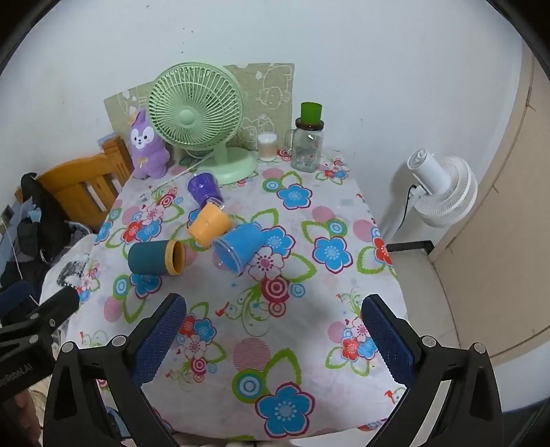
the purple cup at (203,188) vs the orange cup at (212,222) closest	the orange cup
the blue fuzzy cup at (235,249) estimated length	4 inches
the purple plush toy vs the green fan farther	the purple plush toy
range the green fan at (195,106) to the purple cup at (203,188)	7 inches
